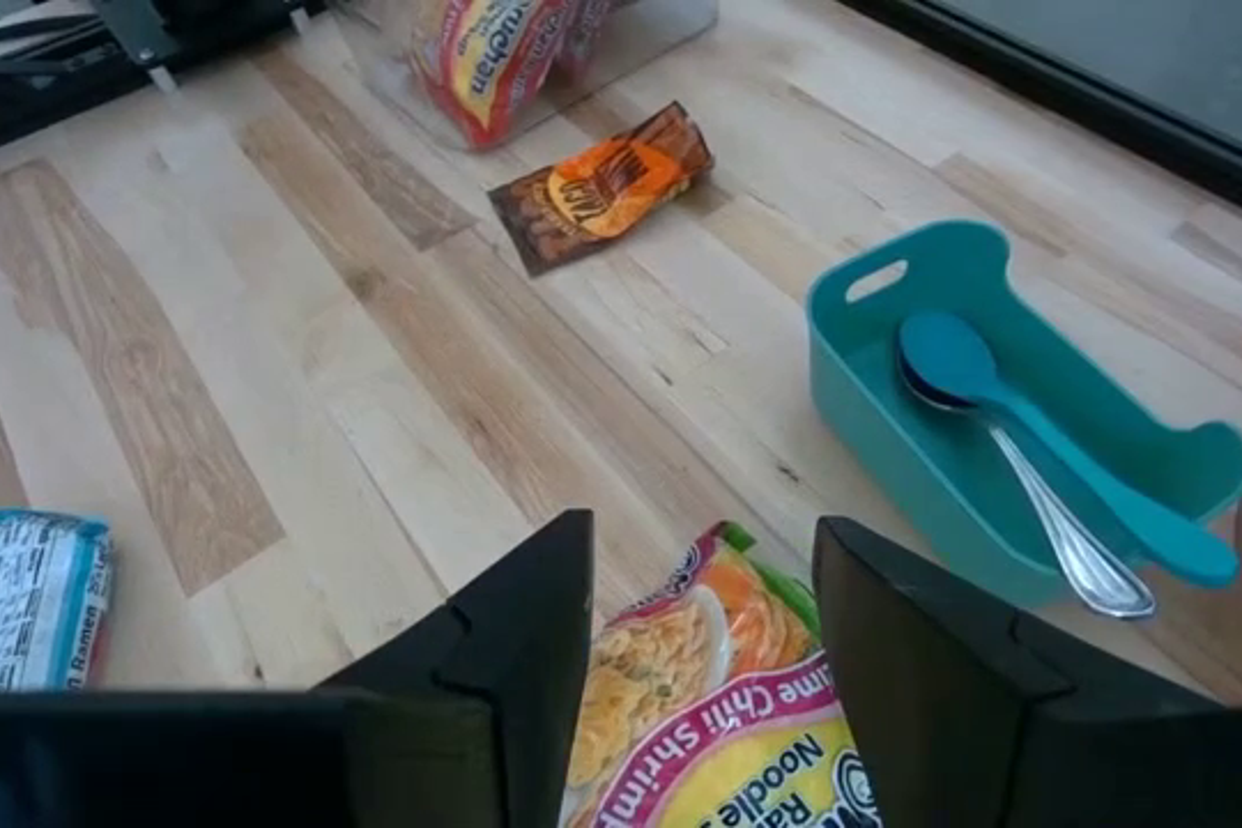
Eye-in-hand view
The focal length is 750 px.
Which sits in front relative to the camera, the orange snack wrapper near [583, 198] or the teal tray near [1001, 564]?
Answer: the teal tray
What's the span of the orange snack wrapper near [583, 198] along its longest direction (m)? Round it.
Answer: approximately 0.12 meters
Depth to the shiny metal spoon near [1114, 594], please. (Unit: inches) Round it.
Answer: approximately 9 inches
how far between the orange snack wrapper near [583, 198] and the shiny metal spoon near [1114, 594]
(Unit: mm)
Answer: approximately 326 millimeters
